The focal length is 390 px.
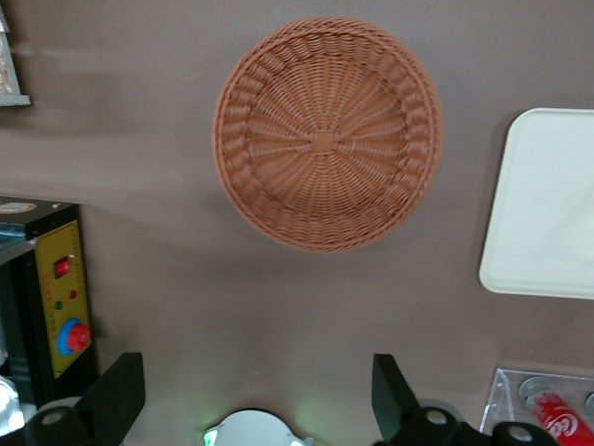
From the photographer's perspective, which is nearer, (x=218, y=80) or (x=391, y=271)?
(x=218, y=80)

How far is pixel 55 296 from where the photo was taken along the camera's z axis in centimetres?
56.4

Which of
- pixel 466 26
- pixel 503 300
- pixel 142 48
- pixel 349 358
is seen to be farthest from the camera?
pixel 349 358

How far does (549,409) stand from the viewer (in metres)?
0.571

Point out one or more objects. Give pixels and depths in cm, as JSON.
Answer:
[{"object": "basket", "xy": [327, 133], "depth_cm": 53.6}, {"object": "tray", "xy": [548, 208], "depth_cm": 55.0}]

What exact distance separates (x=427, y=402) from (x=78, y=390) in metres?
0.597

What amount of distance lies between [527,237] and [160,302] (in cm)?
58.1

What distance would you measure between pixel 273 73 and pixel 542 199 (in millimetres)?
409

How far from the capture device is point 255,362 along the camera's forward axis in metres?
0.668

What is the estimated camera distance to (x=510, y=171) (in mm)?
539

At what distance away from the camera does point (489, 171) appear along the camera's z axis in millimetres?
544

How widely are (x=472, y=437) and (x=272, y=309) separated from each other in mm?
547

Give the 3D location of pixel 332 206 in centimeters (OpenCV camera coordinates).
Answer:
(5.0, -2.3, 56.5)

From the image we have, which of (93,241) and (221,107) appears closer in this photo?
(221,107)

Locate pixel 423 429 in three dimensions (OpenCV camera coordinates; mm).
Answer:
(32, 53, 98)

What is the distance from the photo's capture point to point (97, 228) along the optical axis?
619 mm

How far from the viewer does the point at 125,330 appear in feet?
2.201

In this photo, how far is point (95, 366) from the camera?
69.4cm
